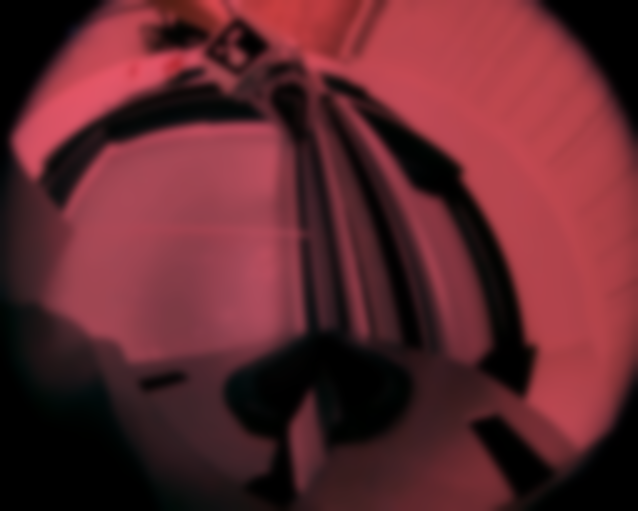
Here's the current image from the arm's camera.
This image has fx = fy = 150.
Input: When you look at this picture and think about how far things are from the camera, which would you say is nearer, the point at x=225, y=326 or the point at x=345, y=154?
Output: The point at x=225, y=326.
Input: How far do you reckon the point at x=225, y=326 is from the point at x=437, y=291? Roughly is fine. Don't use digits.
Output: Twenty centimetres.
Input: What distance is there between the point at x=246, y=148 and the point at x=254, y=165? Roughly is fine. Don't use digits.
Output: Seven centimetres.
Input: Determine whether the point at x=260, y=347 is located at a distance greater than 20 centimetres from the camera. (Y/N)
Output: N.
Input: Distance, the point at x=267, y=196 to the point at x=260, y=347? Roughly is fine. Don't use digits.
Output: Twenty-one centimetres.
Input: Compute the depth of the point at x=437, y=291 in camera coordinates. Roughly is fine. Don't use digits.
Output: Ten centimetres.
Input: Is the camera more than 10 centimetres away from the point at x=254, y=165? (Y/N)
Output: Y.
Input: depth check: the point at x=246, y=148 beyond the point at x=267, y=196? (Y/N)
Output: Y.
